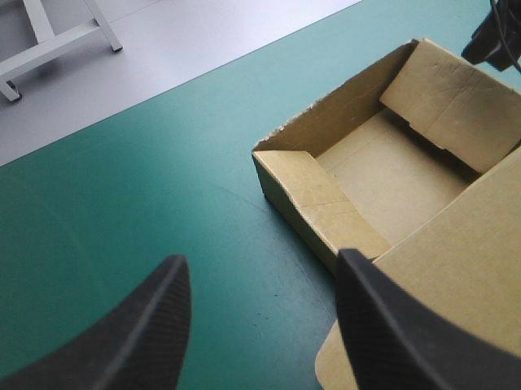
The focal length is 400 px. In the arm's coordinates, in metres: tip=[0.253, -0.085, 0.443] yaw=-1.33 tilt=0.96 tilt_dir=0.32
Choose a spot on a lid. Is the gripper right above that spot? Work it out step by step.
Lid: pixel (456, 260)
Going straight down, the gripper lands: below the picture
Gap right in the picture ≈ 0.155 m
Gap up in the picture ≈ 0.101 m
Picture right, in the arm's axes = (cos(yaw), sin(yaw)) = (cos(-1.33), sin(-1.33)) = (0.238, -0.971)
Picture up, in the arm's axes = (-sin(yaw), cos(yaw)) = (0.971, 0.238)
Move = gap right * picture right + gap up * picture up = 0.155 * (0.238, -0.971) + 0.101 * (0.971, 0.238) = (0.135, -0.126) m
Target = tip + move = (0.253, -0.085) + (0.135, -0.126) = (0.388, -0.211) m
Length of the move = sqrt(0.135^2 + (-0.126)^2) = 0.185 m
Lined up (within 0.02 m)? 0.185 >= 0.02, so no
